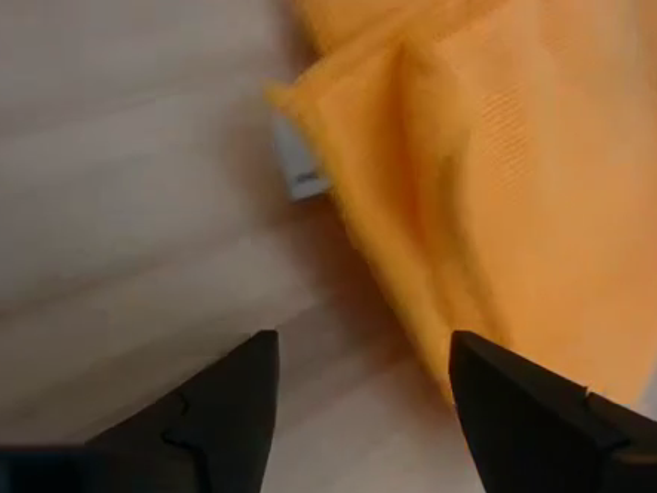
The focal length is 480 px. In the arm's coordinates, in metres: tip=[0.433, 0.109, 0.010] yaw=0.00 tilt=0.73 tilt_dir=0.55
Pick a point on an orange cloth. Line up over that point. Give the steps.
Orange cloth: pixel (504, 132)
Going straight down, the gripper lands at: (325, 346)
Error right in the image ≈ 0.046 m
Error up in the image ≈ 0.058 m
Image right, in the arm's axes = (cos(yaw), sin(yaw)) = (cos(0.00), sin(0.00)) = (1.000, 0.000)
Image up, in the arm's axes = (-sin(yaw), cos(yaw)) = (0.000, 1.000)
Move = error right · image right + error up · image up = 0.046 · (1.000, 0.000) + 0.058 · (0.000, 1.000) = (0.046, 0.058) m
New position = tip + move = (0.433, 0.109) + (0.046, 0.058) = (0.479, 0.167) m
Length of the move = √(0.046² + 0.058²) = 0.074 m
Lined up before the move (within 0.02 m)? 0.074 ≥ 0.02, so no
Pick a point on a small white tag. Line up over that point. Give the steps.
Small white tag: pixel (307, 183)
Going straight down, the gripper lands at: (325, 346)
Error right in the image ≈ -0.008 m
Error up in the image ≈ 0.040 m
Image right, in the arm's axes = (cos(yaw), sin(yaw)) = (cos(0.00), sin(0.00)) = (1.000, 0.000)
Image up, in the arm's axes = (-sin(yaw), cos(yaw)) = (0.000, 1.000)
Move = error right · image right + error up · image up = -0.008 · (1.000, 0.000) + 0.040 · (0.000, 1.000) = (-0.008, 0.040) m
New position = tip + move = (0.433, 0.109) + (-0.008, 0.040) = (0.425, 0.149) m
Length of the move = √((-0.008)² + 0.040²) = 0.041 m
Lined up before the move (within 0.02 m)? 0.041 ≥ 0.02, so no
